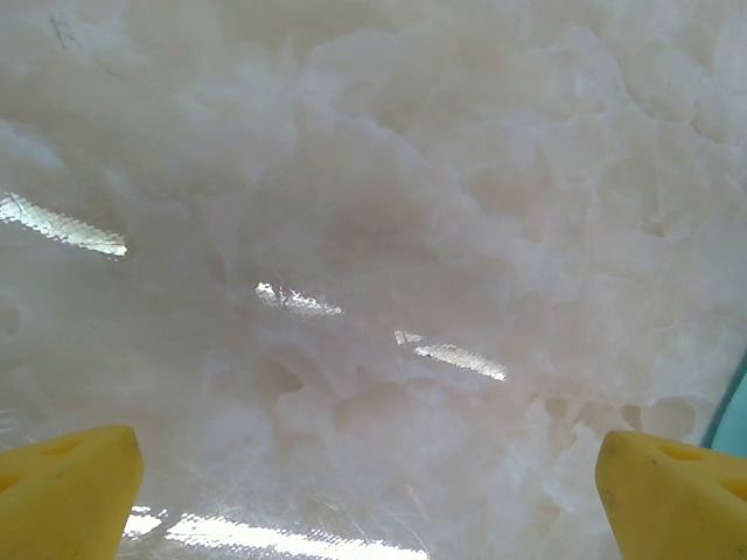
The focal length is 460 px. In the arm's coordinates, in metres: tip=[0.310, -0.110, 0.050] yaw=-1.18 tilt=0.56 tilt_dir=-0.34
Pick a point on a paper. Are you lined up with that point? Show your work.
Paper: pixel (733, 413)
Spot straight below the gripper: (314, 396)
Error right in the image ≈ 0.178 m
Error up in the image ≈ -0.025 m
Image right, in the arm's axes = (cos(yaw), sin(yaw)) = (cos(-1.18), sin(-1.18)) = (0.381, -0.925)
Image up, in the arm's axes = (-sin(yaw), cos(yaw)) = (0.925, 0.381)
Move = error right × image right + error up × image up = 0.178 × (0.381, -0.925) + (-0.025) × (0.925, 0.381) = (0.045, -0.174) m
Target = tip + move = (0.310, -0.110) + (0.045, -0.174) = (0.355, -0.284) m
Length of the move = √(0.045² + (-0.174)²) = 0.180 m
Lined up (within 0.02 m)? 0.180 ≥ 0.02, so no
